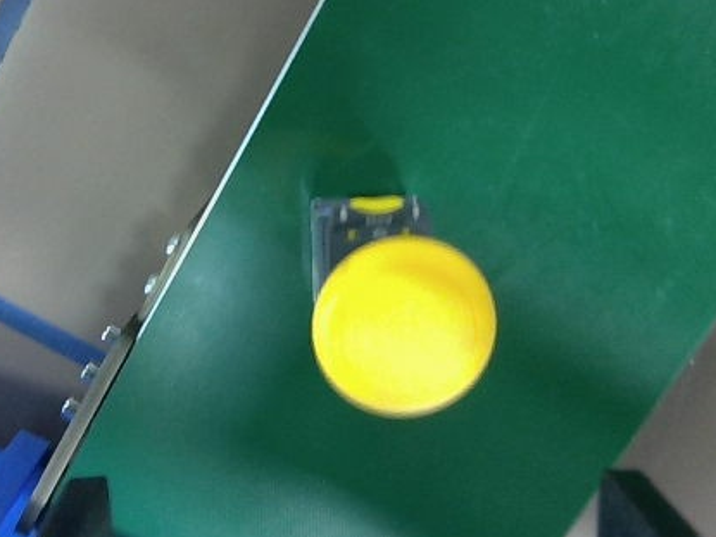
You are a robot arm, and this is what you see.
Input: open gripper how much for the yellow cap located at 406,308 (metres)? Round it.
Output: 0.04m.
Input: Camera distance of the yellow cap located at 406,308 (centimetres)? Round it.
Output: 17cm.
